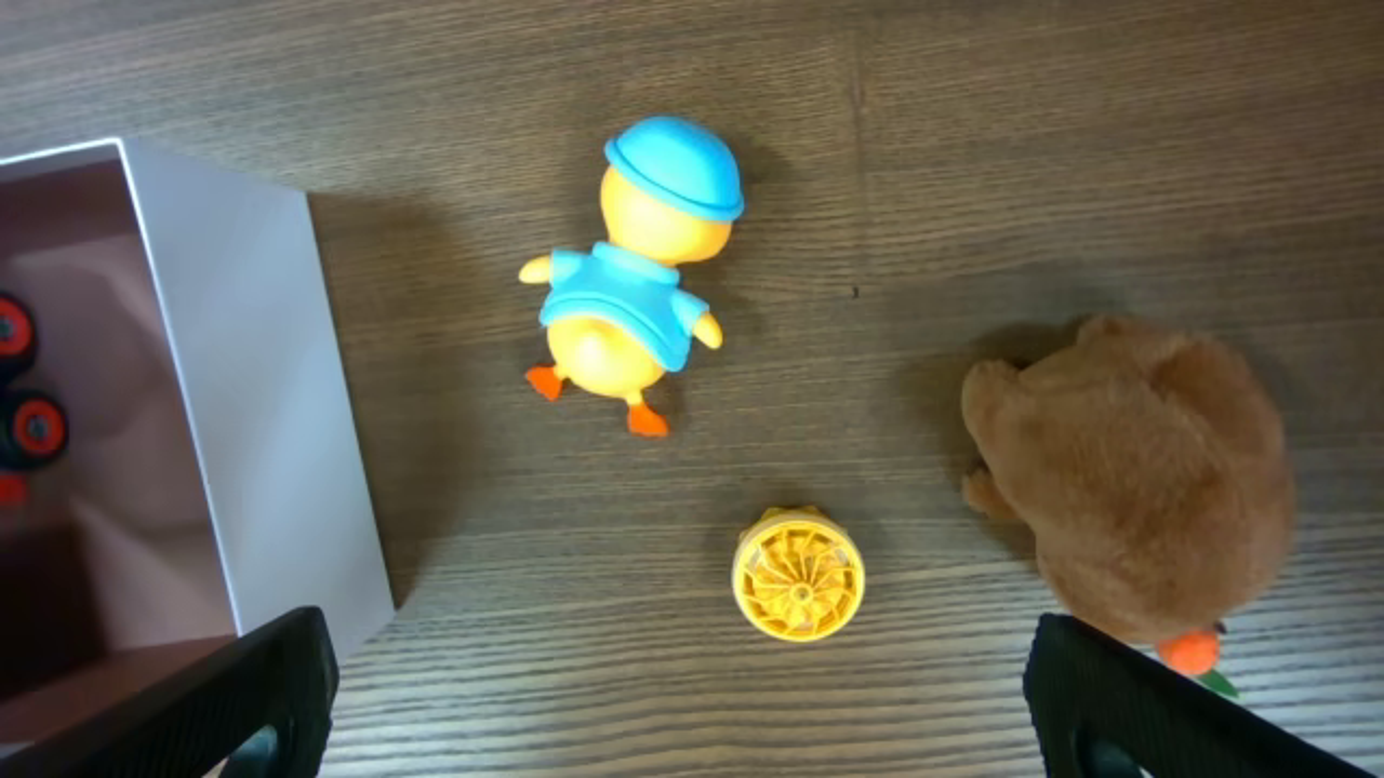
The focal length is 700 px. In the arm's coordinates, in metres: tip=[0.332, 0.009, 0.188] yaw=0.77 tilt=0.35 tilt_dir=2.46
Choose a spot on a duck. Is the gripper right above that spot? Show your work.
Duck: pixel (628, 282)
Where the gripper would land: (708, 429)
Offset right in the image ≈ -0.028 m
Offset up in the image ≈ 0.058 m
Image right, in the arm's axes = (cos(yaw), sin(yaw)) = (cos(0.77), sin(0.77)) = (0.718, 0.696)
Image up, in the arm's axes = (-sin(yaw), cos(yaw)) = (-0.696, 0.718)
Move = offset right · image right + offset up · image up = -0.028 · (0.718, 0.696) + 0.058 · (-0.696, 0.718) = (-0.060, 0.022) m
Goal = tip + move = (0.332, 0.009) + (-0.060, 0.022) = (0.272, 0.031) m
Distance to move = √((-0.060)² + 0.022²) = 0.064 m
Lined up (within 0.02 m)? 0.064 ≥ 0.02, so no
